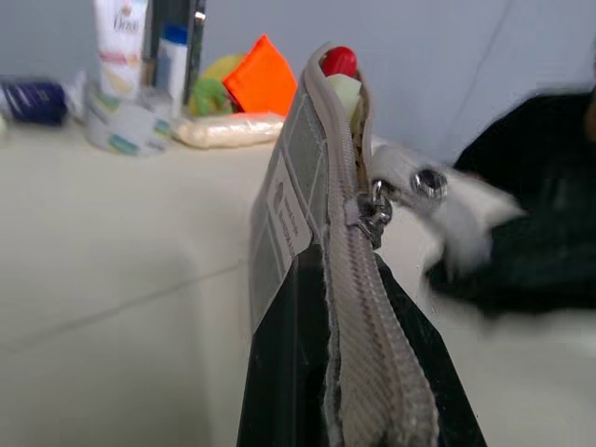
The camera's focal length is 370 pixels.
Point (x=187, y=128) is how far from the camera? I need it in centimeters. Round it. It's roughly 47 centimeters from the lens.
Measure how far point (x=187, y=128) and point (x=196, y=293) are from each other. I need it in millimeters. Roughly 284 millimeters.
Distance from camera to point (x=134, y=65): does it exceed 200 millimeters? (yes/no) yes
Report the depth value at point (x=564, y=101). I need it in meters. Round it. Somewhere near 0.84 meters.
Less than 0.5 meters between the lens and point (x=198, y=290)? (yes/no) yes
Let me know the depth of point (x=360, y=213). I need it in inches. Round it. Roughly 3 inches.
